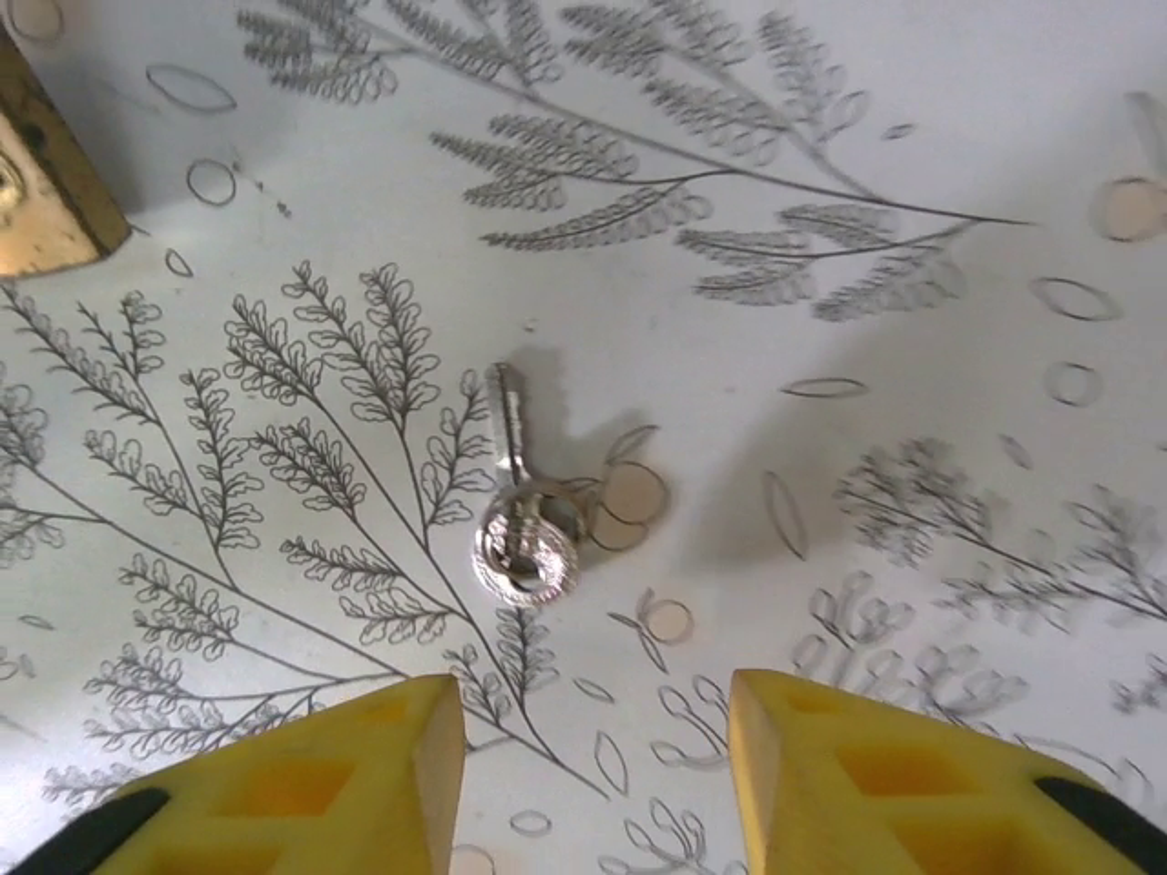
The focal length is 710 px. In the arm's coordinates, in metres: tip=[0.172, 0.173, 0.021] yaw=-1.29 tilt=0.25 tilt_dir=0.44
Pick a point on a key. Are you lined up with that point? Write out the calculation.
Key: pixel (520, 493)
Where the gripper would land: (599, 659)
Error right in the picture ≈ -0.011 m
Error up in the picture ≈ 0.026 m
Picture right, in the arm's axes = (cos(yaw), sin(yaw)) = (cos(-1.29), sin(-1.29)) = (0.277, -0.961)
Picture up, in the arm's axes = (-sin(yaw), cos(yaw)) = (0.961, 0.277)
Move = error right · picture right + error up · picture up = -0.011 · (0.277, -0.961) + 0.026 · (0.961, 0.277) = (0.022, 0.018) m
New position = tip + move = (0.172, 0.173) + (0.022, 0.018) = (0.194, 0.191) m
Length of the move = √(0.022² + 0.018²) = 0.028 m
Lined up (within 0.02 m)? 0.028 ≥ 0.02, so no
